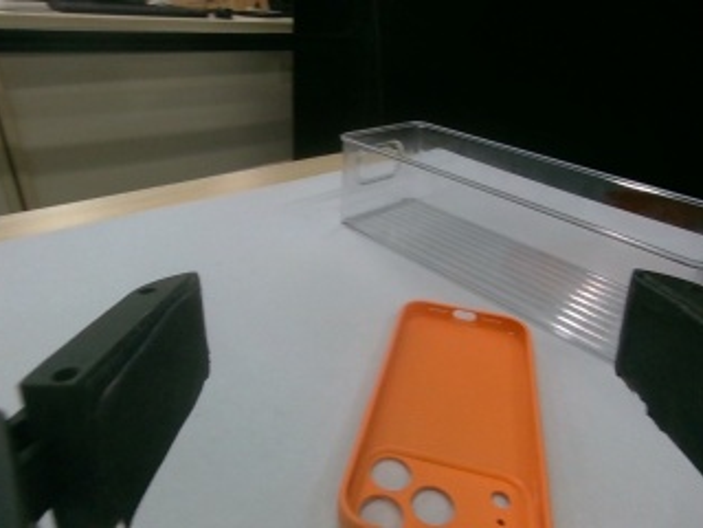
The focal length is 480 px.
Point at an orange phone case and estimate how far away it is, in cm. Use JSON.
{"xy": [447, 465], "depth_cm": 19.9}
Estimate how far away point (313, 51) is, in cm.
135.4
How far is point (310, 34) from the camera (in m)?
1.331
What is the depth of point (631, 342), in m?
0.089
